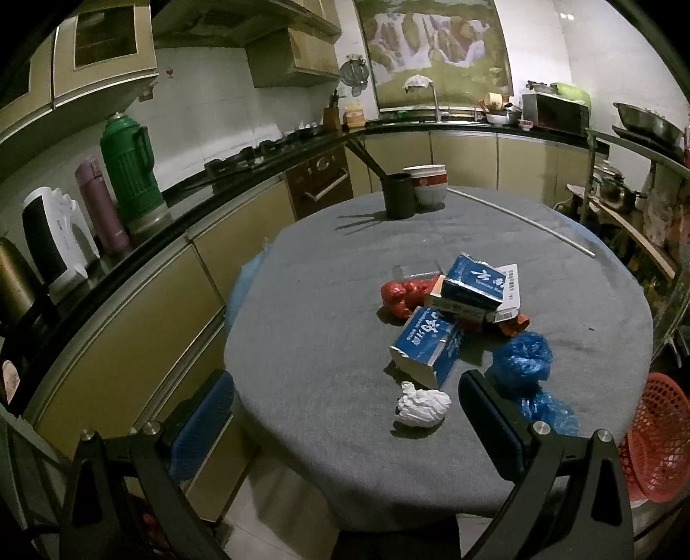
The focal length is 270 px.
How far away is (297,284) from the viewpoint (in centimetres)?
48.1

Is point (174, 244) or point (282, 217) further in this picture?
point (282, 217)

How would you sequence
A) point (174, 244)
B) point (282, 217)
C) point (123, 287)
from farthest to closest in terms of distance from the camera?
1. point (282, 217)
2. point (174, 244)
3. point (123, 287)

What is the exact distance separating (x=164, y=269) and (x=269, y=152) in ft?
2.933

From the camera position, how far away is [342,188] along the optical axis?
1.230 m

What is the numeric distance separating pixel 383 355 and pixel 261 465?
0.794 meters

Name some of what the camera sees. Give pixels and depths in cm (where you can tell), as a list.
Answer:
- counter (129, 241): 43.8 cm
- red mesh basket (655, 435)
- red wrapper (400, 293): 35.1 cm
- dark chopstick holder (398, 196): 60.3 cm
- crumpled white paper ball (423, 405): 22.5 cm
- round grey table (301, 301): 43.8 cm

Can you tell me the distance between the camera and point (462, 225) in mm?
560

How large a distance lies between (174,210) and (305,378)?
58.5cm

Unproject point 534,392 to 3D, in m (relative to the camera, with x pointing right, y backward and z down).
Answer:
(0.194, -0.206, 0.099)

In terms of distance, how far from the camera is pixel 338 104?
5.871ft

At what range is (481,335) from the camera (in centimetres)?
31.5

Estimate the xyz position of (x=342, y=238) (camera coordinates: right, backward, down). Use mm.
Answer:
(-5, -598, -131)

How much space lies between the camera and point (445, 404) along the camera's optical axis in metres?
0.227

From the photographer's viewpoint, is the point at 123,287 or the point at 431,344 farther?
the point at 123,287

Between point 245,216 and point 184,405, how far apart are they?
68.8cm

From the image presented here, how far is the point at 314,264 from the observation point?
52.4 centimetres

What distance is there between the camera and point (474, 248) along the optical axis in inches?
18.72
